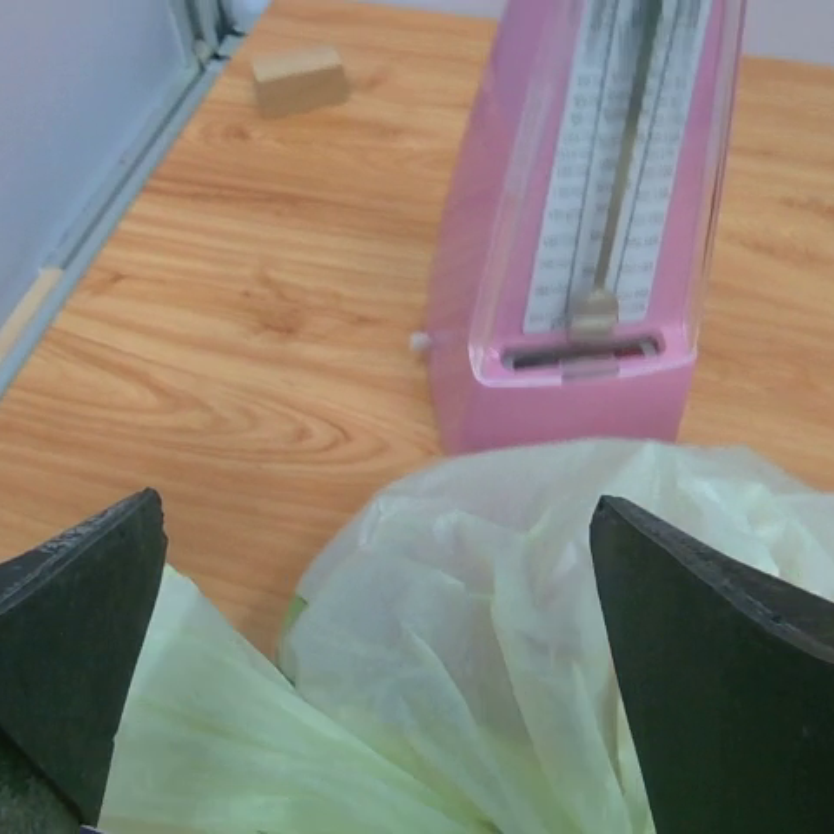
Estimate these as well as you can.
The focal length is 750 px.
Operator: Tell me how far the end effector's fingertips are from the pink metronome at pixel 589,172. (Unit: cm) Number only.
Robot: 12.0
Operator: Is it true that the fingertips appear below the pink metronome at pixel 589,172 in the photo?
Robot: yes
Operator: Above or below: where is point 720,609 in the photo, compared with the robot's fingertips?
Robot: below
